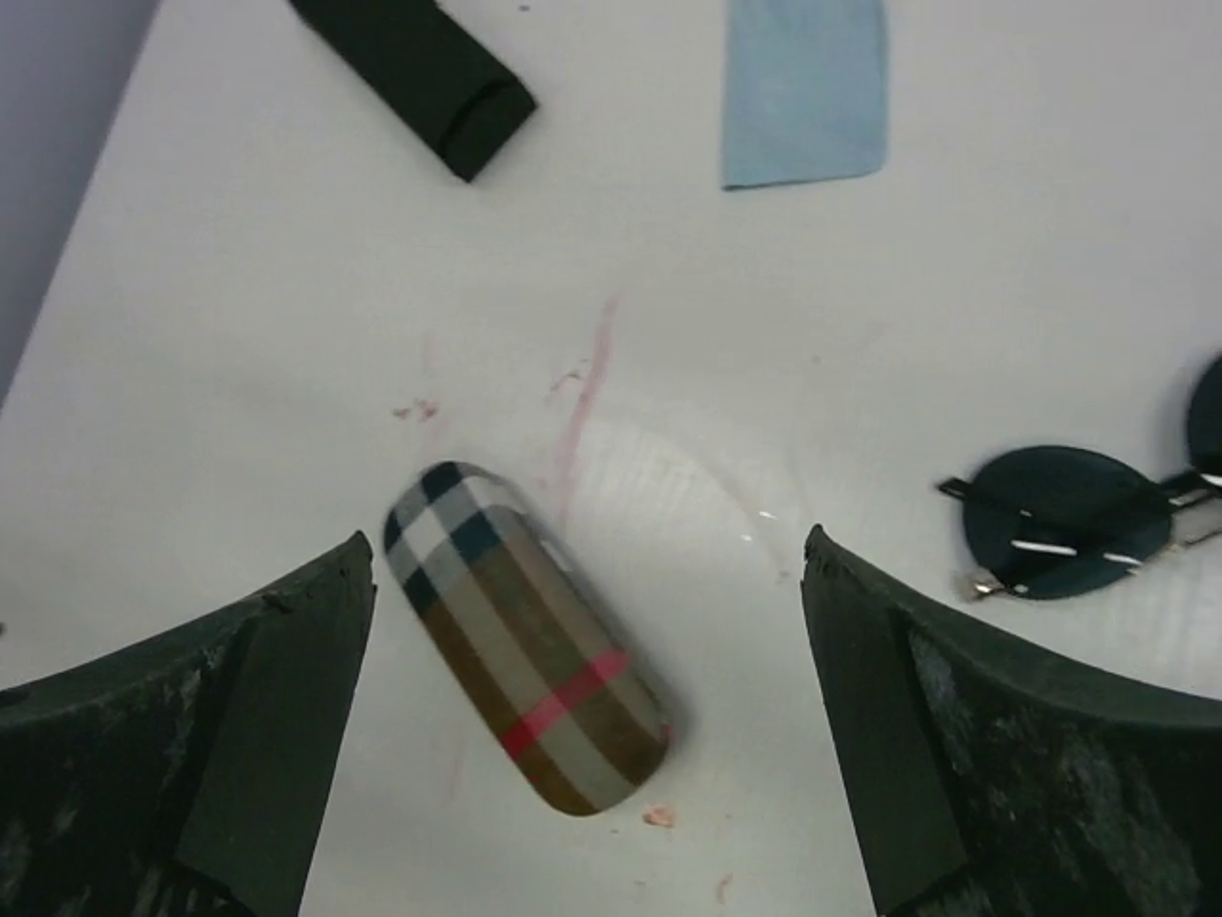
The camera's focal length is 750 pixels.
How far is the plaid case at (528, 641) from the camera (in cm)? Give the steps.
Real size ≈ 15.1 cm
Endpoints: (422, 478), (628, 793)
Size in the image = √((628 − 422)² + (793 − 478)²) = 376 px
Depth = focal length × real size / size in the image = 750 × 15.1 / 376 = 30.1 cm
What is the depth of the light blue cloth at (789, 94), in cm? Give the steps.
Real size ≈ 7.0 cm
Endpoints: (724, 94), (884, 94)
Size in the image = 884 − 724 = 160 px
Depth = focal length × real size / size in the image = 750 × 7.0 / 160 = 32.8 cm
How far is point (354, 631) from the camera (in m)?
0.138
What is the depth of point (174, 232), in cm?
45.2
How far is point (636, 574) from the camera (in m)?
0.318
